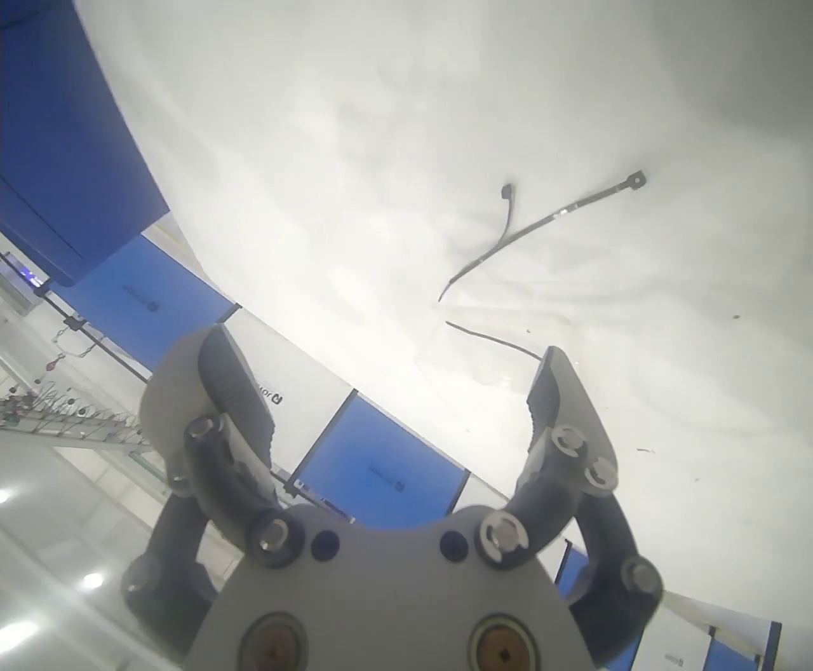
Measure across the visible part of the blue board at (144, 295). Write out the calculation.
True size: about 74.9 cm
Edges: (111, 338), (173, 260)
Size in pixels = sqrt((173 - 111)^2 + (338 - 260)^2) = 100 px
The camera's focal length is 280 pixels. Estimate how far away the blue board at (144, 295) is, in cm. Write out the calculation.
Distance from the camera = focal length * true size / size in pixels = 280 * 74.9 / 100 = 209.7 cm
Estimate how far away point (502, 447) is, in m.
0.413
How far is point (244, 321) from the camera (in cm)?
254.9
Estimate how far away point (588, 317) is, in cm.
15.0
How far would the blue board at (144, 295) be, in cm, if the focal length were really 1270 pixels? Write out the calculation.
Distance from the camera = focal length * true size / size in pixels = 1270 * 74.9 / 100 = 951.2 cm
